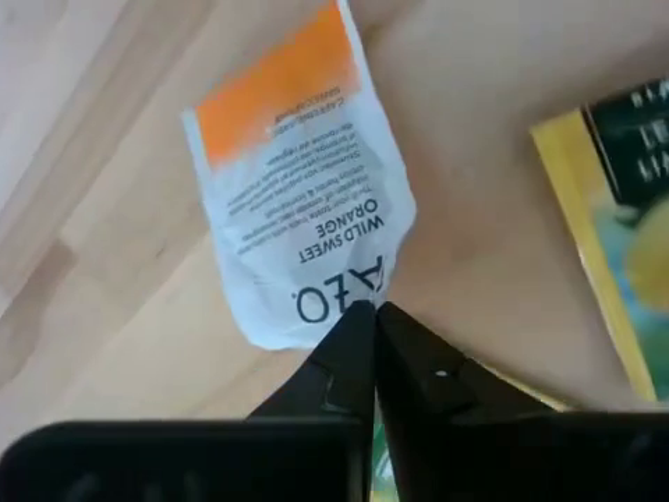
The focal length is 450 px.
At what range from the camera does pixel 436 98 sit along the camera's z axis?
0.117 meters

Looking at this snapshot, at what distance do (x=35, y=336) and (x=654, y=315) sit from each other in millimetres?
223

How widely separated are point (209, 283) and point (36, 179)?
3.25 inches

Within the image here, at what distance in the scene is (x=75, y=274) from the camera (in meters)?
0.176

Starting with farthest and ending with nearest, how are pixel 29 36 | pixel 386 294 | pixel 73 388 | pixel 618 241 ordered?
pixel 73 388 → pixel 29 36 → pixel 386 294 → pixel 618 241

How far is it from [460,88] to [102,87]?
11.7cm

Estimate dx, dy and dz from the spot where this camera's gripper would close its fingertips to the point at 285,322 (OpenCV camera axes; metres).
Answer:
(-0.025, 0.003, 0.023)

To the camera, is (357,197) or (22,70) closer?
(357,197)

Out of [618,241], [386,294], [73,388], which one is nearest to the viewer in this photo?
[618,241]

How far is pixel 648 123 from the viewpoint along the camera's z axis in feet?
0.324

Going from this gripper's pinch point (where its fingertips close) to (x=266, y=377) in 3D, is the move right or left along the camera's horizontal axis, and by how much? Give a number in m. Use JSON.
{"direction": "left", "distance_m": 0.034}

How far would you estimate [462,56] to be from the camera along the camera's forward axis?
11.2cm

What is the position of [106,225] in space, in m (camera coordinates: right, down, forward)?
(-0.083, -0.009, 0.164)

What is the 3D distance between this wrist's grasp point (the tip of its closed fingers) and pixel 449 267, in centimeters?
2.9

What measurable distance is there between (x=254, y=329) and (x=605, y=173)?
0.102 metres

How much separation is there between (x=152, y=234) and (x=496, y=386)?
0.130m

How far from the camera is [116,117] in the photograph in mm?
152

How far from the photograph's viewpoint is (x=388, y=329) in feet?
0.289

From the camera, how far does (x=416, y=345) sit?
80 millimetres

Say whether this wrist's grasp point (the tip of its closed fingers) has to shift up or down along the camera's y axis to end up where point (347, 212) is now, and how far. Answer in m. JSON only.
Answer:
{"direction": "up", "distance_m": 0.028}

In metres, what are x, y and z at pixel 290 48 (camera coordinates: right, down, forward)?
(-0.012, -0.056, 0.125)

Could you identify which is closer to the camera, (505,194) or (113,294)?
(505,194)

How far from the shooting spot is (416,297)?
130 mm

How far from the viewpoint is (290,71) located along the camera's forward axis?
124 millimetres

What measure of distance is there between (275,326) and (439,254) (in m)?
0.052

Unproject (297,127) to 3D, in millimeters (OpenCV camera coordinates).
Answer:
(-10, -34, 124)

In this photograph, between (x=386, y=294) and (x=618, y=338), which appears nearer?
(x=618, y=338)
